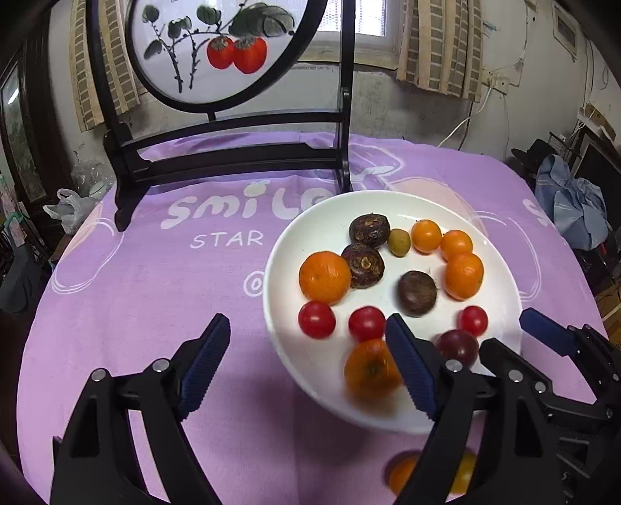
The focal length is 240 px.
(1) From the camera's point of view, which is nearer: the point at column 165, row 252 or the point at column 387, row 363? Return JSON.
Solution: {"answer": "point at column 387, row 363"}
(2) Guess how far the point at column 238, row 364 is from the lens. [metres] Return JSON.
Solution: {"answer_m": 0.176}
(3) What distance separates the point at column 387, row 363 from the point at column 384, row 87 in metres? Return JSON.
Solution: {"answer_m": 0.942}
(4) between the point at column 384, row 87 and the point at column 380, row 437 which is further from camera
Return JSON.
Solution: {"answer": "point at column 384, row 87"}
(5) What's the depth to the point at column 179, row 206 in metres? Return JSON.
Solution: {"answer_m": 0.307}
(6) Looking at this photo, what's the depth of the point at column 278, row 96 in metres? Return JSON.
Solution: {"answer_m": 0.751}
